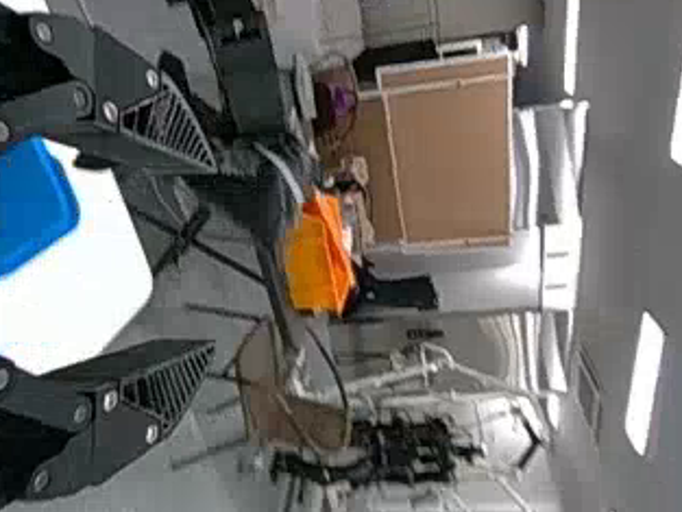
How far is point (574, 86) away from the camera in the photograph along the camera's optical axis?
461.9 cm

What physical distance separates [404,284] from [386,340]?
0.727 meters

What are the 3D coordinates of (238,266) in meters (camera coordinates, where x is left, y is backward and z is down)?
(0.343, -1.624, 0.037)

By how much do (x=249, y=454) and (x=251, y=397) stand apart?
3.790 ft

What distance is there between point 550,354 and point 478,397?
1.063 meters

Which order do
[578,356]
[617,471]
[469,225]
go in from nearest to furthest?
[469,225], [617,471], [578,356]

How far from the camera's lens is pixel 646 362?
3.508 metres

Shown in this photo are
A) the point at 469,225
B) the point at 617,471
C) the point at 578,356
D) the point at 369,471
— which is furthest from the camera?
the point at 578,356

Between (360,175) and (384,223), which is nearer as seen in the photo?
(360,175)

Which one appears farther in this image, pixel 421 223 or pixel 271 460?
pixel 421 223

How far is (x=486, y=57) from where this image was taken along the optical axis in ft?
10.704

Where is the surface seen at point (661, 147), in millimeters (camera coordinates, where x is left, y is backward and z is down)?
(-2276, -3193, -775)

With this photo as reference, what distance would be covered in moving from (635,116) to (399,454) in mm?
3097

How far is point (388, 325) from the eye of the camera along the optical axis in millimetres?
5303

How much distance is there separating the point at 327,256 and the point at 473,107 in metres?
2.498

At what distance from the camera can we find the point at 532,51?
586.4cm

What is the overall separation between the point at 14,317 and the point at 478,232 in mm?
3614

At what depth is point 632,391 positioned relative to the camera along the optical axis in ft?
12.175

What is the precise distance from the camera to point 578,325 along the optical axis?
16.346ft

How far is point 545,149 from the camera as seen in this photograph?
13.787ft

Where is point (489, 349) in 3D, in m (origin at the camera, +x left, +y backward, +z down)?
(-1.694, -5.299, 1.071)

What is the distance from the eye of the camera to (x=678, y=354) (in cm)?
312.3

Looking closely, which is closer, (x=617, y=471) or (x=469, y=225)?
(x=469, y=225)
